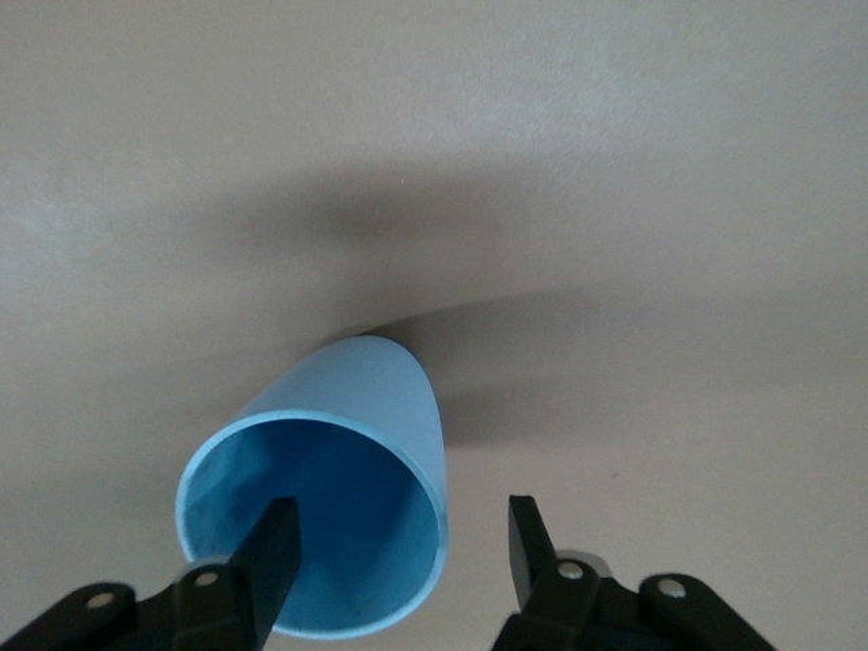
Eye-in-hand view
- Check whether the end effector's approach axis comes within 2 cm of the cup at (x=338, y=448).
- No.
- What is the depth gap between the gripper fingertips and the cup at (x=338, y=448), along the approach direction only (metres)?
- ~0.087 m.
